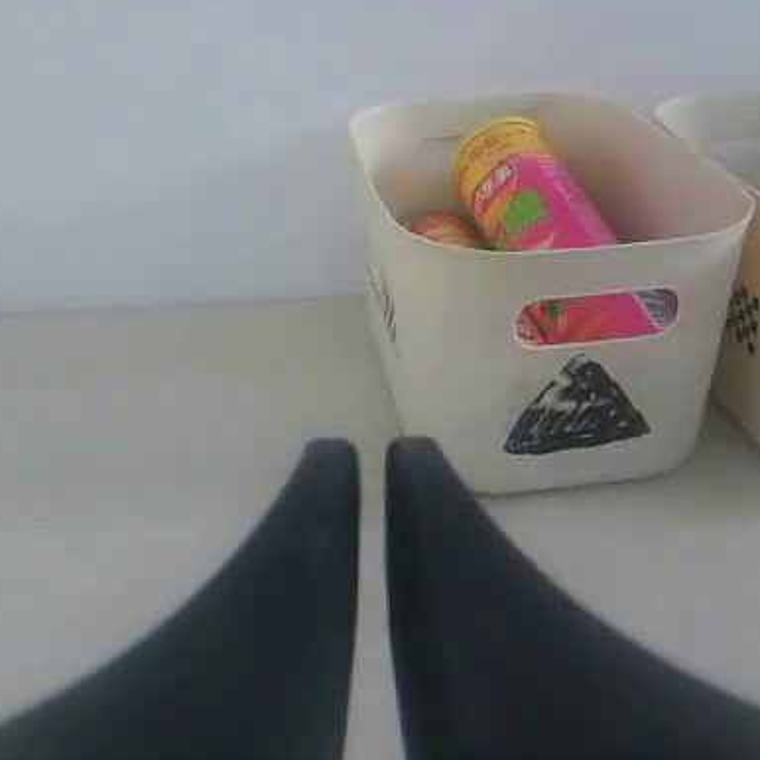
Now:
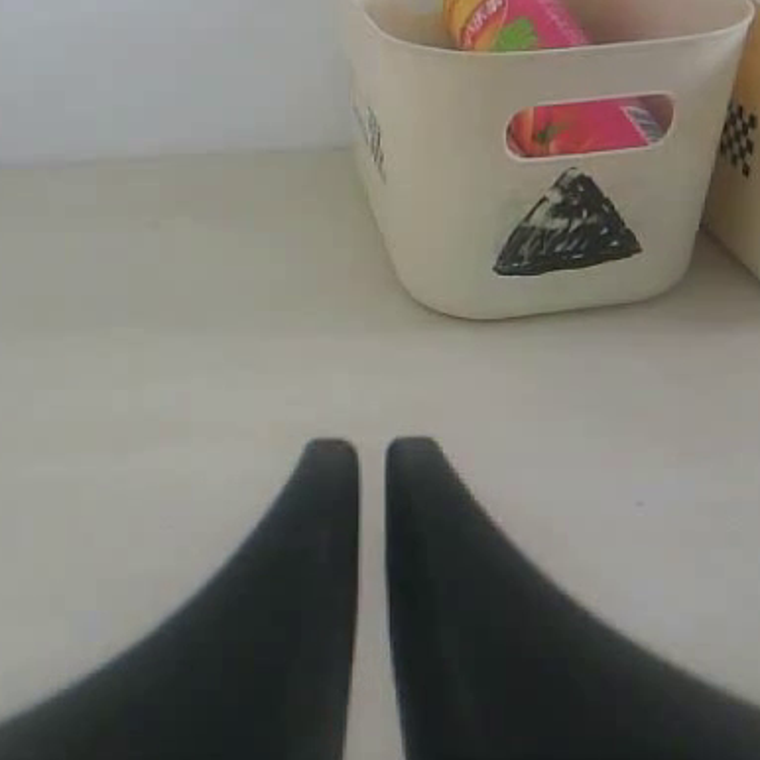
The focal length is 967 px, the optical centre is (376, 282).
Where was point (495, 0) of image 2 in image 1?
[504, 170]
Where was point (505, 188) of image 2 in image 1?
[515, 373]
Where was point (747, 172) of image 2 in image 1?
[752, 350]
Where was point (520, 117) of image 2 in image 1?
[530, 308]
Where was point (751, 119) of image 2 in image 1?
[754, 301]
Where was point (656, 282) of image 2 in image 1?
[666, 459]
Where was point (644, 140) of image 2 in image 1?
[650, 330]
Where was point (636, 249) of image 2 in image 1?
[645, 429]
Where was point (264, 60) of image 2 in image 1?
[281, 215]
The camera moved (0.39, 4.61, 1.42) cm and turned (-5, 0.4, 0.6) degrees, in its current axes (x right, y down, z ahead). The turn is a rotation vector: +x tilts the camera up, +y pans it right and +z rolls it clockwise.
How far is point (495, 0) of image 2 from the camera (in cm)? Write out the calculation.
Same point in image 1: (504, 170)
Lens distortion: small
With the camera's turn undone = (504, 170) rotated by (5, -0.4, -0.6) degrees = (497, 82)
Shift in y = 82 − 0 = 82 px
Pixels from centre = 82 − 282 = -200 px
Depth = (focal length × move down − pixels from centre × move ahead) ÷ shift = (967 × 4.61 − (-200) × 1.42) ÷ 82 = (4457.87 − (-284)) ÷ 82 = 4741.87 ÷ 82 = 57.8 cm
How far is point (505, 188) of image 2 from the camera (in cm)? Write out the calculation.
Same point in image 1: (515, 373)
Lens distortion: small
With the camera's turn undone = (515, 373) rotated by (5, -0.4, -0.6) degrees = (508, 287)
Shift in y = 287 − 188 = 99 px
Pixels from centre = 287 − 282 = 5 px
Depth = (focal length × move down − pixels from centre × move ahead) ÷ shift = (967 × 4.61 − 5 × 1.42) ÷ 99 = (4457.87 − 7.1) ÷ 99 = 4450.77 ÷ 99 = 45.0 cm
